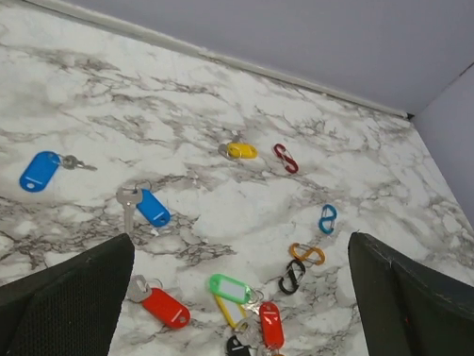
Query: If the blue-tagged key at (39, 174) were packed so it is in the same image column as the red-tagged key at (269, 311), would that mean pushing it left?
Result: No
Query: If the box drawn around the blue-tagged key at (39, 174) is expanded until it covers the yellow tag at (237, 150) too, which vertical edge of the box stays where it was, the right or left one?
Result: Left
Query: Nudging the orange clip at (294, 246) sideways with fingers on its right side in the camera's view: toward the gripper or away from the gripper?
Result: Toward the gripper
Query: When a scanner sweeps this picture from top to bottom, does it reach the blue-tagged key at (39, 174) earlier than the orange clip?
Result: Yes
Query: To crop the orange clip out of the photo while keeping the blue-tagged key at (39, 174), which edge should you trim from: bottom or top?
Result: Bottom
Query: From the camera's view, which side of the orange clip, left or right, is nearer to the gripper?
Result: Left
